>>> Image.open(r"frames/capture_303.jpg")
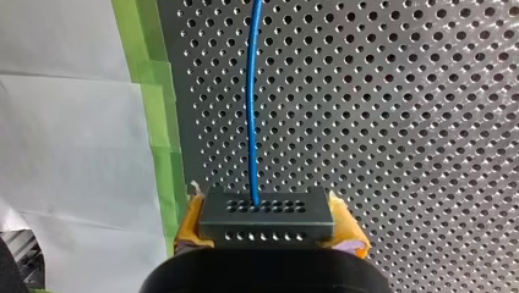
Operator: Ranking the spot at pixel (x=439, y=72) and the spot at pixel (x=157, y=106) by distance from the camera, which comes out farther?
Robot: the spot at pixel (x=157, y=106)
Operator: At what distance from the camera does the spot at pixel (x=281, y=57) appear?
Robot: around 15.1 inches
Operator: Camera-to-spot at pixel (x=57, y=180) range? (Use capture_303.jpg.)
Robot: around 21.7 inches
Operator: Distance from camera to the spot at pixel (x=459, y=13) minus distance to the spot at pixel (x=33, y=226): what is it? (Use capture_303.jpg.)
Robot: around -11.7 inches
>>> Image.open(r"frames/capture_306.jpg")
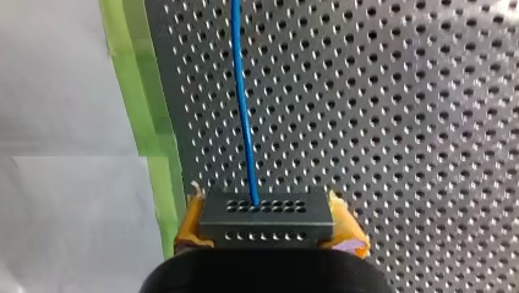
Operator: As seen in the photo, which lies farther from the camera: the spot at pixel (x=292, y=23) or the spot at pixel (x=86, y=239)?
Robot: the spot at pixel (x=86, y=239)
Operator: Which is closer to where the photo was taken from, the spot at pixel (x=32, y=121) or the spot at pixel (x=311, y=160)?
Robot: the spot at pixel (x=311, y=160)
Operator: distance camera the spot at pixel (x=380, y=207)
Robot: around 15.2 inches
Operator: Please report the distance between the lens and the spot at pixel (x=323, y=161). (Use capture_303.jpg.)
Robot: around 17.2 inches
